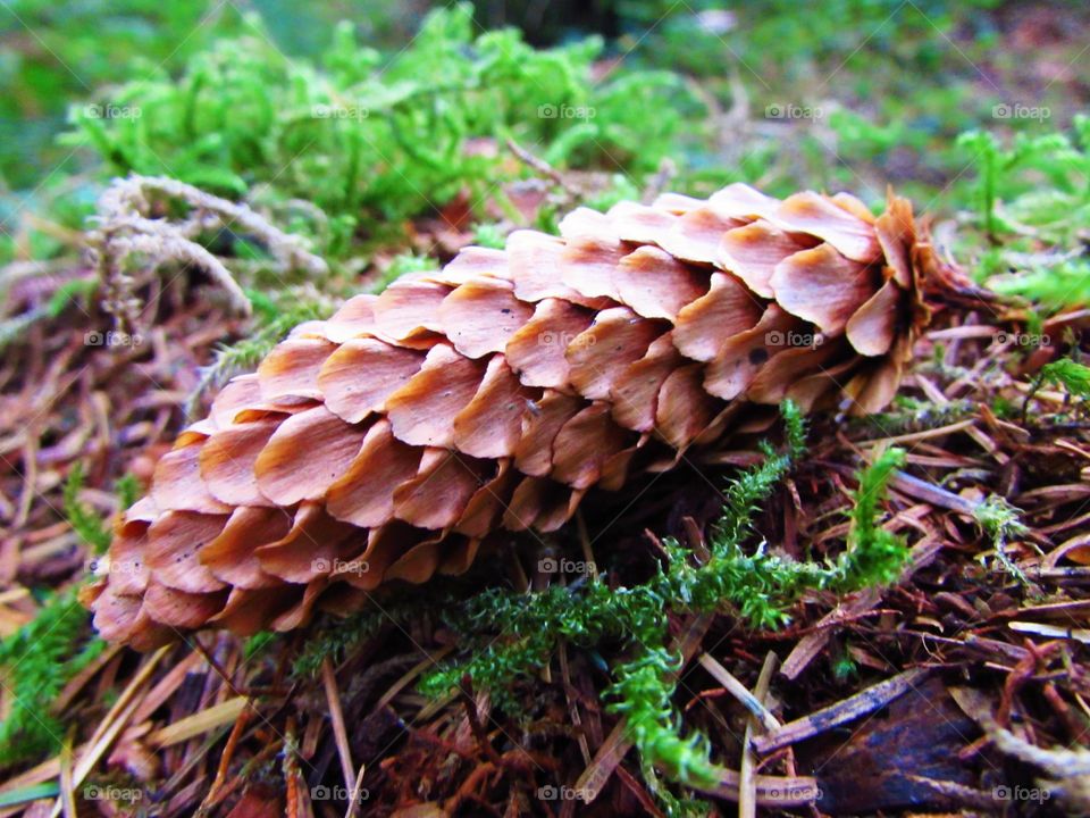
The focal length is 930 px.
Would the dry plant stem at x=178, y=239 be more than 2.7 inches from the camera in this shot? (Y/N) Y
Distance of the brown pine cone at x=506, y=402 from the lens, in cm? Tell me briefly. The brown pine cone at x=506, y=402 appears at a camera distance of 11.0 centimetres.
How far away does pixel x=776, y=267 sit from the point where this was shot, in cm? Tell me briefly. The range from the camera to pixel x=776, y=267 is 11.5 centimetres.
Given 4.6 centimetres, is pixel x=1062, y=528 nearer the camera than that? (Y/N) N
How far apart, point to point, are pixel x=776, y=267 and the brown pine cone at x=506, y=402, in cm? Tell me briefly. distance from pixel x=776, y=267 to the brown pine cone at x=506, y=402 is roughly 3.7 centimetres
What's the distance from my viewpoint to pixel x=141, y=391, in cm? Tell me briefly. Pixel x=141, y=391 has a depth from the camera of 16.1 centimetres.
